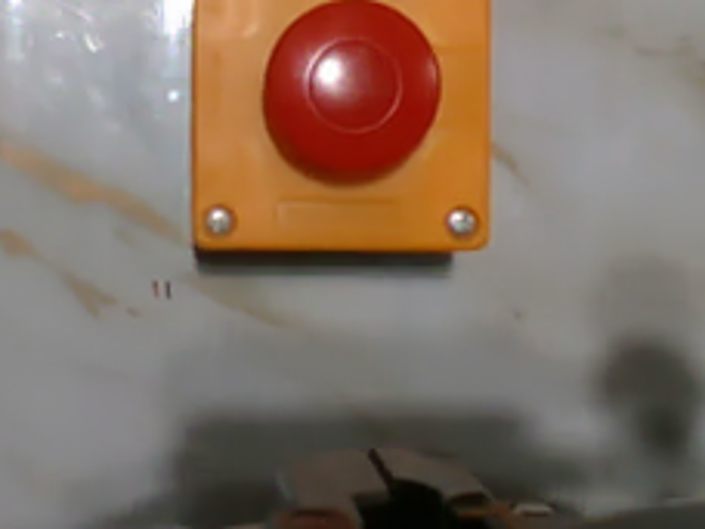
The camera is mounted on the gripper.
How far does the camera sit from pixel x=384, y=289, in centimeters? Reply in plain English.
It's 41.2cm away.
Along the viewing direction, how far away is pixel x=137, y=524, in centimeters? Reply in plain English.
Roughly 40.8cm.
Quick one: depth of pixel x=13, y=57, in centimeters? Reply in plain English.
I'd say 39.4cm.
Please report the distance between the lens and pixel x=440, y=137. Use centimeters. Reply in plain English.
Somewhere near 34.3cm.
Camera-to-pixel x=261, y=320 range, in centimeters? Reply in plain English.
Close to 40.8cm.
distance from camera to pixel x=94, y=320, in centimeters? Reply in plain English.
40.3cm from the camera.
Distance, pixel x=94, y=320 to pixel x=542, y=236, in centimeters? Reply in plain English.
Just about 13.1cm.
